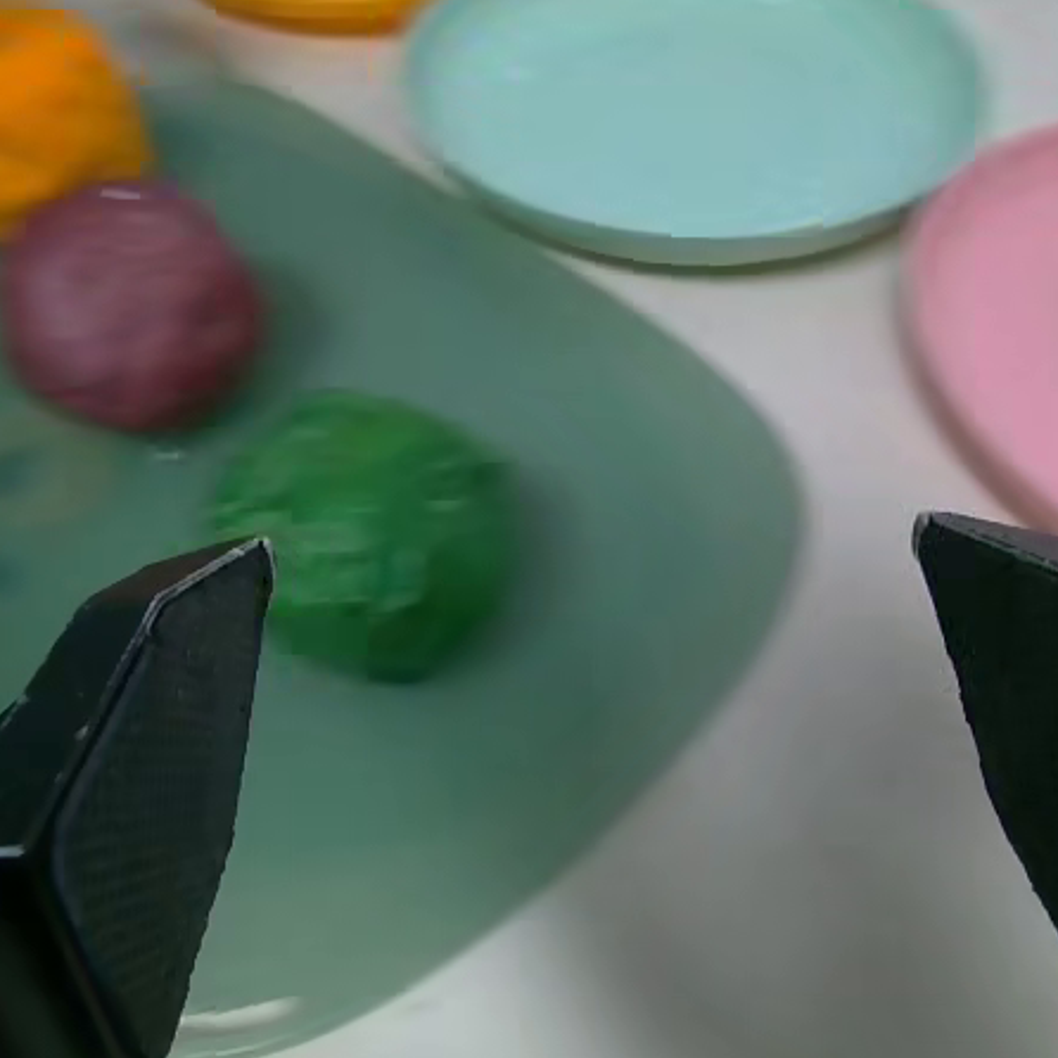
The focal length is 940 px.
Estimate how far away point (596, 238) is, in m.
0.272
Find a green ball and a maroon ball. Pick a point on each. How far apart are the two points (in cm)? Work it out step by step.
Green ball: at (380, 504), depth ≈ 16.8 cm
Maroon ball: at (126, 295), depth ≈ 20.6 cm
Gap across the image ≈ 7.7 cm
Depth gap = 20.6 − 16.8 = 3.8 cm
Straight-line distance = √(gap across the image² + depth gap²) = √(7.7² + 3.8²) = 8.6 cm
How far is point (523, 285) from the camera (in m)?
0.280
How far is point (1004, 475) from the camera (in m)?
0.222
